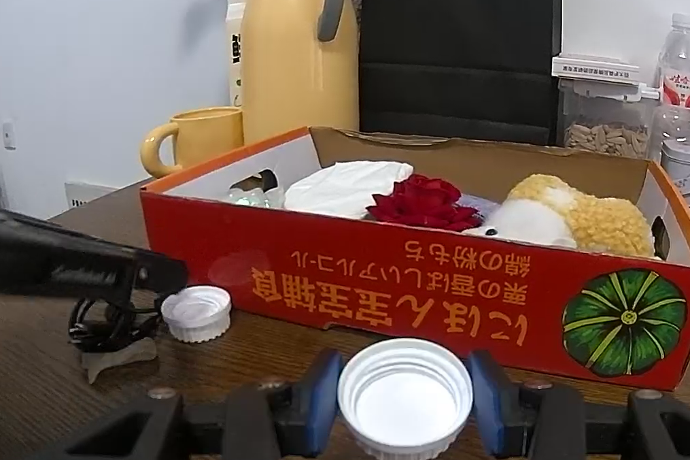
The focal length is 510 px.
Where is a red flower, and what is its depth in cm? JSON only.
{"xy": [424, 203], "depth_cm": 28.7}
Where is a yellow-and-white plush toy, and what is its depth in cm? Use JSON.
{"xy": [575, 220], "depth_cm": 28.9}
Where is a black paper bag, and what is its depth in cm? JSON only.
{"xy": [463, 22], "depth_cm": 57.3}
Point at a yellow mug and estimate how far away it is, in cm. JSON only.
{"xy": [200, 142], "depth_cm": 55.9}
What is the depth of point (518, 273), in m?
0.226
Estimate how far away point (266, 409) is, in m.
0.084
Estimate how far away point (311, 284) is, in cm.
26.8
